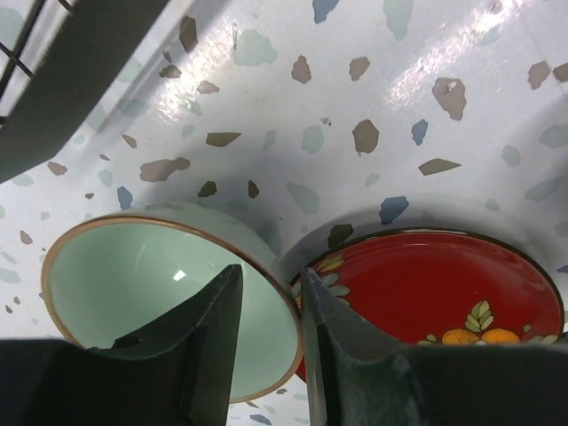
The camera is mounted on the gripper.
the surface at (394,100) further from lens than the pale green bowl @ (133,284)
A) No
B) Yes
A)
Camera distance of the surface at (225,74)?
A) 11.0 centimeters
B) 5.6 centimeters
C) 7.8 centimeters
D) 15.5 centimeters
D)
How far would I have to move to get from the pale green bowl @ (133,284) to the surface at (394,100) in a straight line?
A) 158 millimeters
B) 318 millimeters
A)
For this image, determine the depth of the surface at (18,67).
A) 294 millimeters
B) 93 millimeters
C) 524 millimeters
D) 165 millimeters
D)
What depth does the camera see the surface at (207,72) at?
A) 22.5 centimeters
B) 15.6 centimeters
B)
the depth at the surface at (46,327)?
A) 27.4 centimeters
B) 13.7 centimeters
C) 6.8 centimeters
A)
